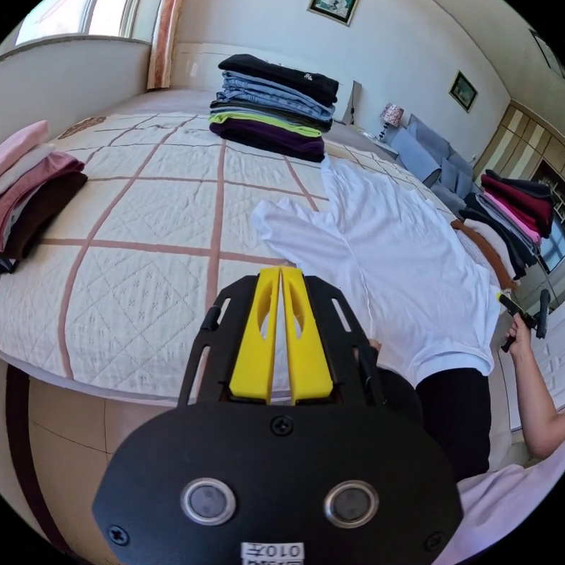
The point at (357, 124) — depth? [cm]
Somewhere near 163.3cm.
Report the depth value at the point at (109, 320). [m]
Approximately 0.151m.
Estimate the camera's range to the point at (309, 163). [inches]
I'd estimate 19.5in.
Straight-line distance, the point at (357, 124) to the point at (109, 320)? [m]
About 2.460m.
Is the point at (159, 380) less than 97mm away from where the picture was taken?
Nope.
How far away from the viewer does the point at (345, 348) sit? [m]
The camera is 0.076m from the point at (345, 348).
